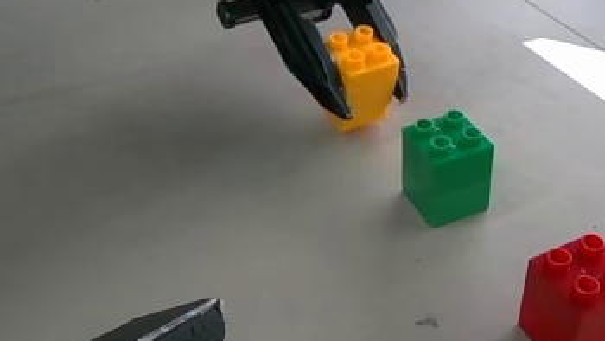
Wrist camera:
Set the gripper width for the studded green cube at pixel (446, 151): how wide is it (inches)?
1.6 in
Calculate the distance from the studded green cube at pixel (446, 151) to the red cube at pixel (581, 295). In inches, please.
3.6 in
